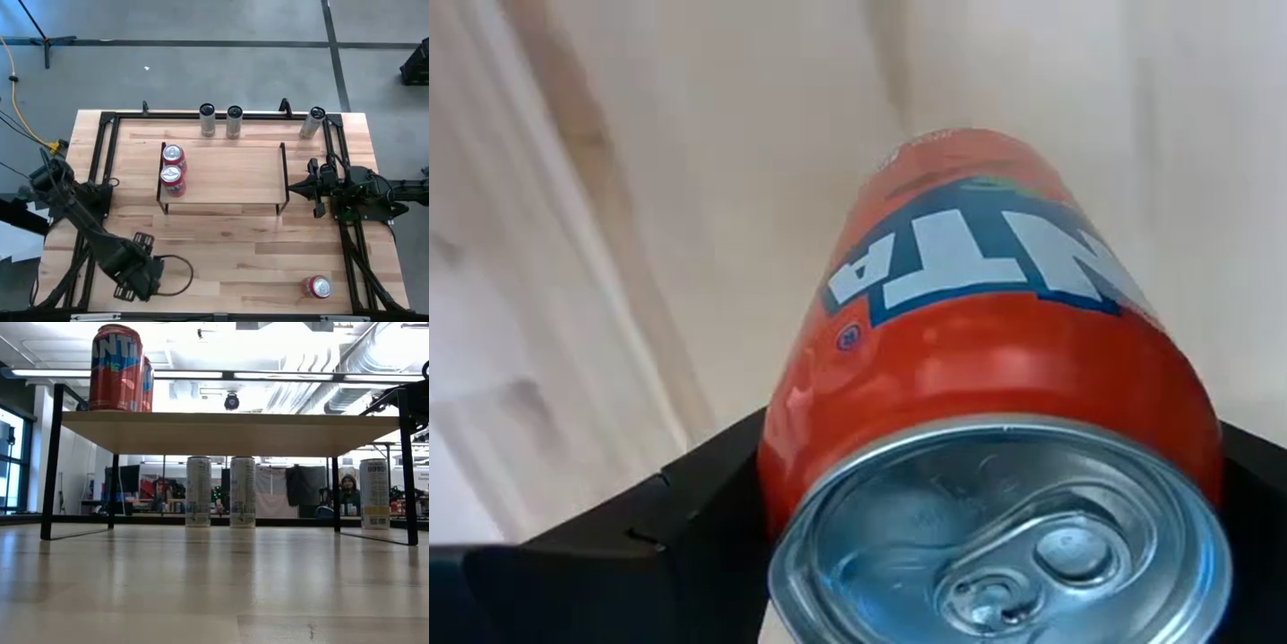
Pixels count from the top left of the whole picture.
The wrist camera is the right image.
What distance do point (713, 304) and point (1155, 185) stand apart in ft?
0.51

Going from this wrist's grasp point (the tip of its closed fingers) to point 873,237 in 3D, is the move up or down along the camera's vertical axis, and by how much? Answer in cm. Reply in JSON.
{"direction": "up", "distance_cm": 3.5}

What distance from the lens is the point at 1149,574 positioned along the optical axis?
7.2 centimetres

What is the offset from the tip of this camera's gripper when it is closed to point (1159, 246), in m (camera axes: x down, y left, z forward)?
(-0.046, -0.083, 0.083)

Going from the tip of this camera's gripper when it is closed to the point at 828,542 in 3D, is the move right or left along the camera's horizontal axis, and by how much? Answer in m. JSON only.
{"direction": "left", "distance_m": 0.025}

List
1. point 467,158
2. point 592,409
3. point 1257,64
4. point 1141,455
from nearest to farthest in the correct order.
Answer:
point 1141,455, point 1257,64, point 467,158, point 592,409

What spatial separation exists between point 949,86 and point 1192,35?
0.08 m

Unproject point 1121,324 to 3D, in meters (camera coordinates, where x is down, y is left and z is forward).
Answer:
(0.000, -0.033, 0.070)

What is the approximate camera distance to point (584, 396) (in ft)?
0.73

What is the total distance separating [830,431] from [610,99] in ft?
0.52

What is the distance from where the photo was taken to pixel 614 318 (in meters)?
0.21

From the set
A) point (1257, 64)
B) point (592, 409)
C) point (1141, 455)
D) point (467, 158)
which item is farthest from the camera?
point (592, 409)

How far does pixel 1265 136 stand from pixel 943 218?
0.496ft

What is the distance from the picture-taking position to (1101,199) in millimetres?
186

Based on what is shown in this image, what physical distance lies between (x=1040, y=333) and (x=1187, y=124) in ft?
0.50

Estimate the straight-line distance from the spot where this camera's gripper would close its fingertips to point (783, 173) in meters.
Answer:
0.12

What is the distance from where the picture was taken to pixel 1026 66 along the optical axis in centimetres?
17.4

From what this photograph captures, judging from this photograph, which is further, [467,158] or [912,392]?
[467,158]

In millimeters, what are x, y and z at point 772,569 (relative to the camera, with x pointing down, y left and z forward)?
(31, 10, 73)

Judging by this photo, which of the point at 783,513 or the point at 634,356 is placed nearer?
the point at 783,513

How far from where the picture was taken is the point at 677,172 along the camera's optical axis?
193mm

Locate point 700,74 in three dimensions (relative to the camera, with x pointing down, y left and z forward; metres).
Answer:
(-0.075, 0.048, 0.182)

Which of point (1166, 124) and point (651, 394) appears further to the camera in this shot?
point (651, 394)

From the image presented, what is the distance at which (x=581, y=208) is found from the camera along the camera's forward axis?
19.9 centimetres

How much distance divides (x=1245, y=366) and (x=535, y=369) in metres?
0.26

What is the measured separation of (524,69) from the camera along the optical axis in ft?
0.61

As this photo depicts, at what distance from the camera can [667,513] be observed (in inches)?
2.64
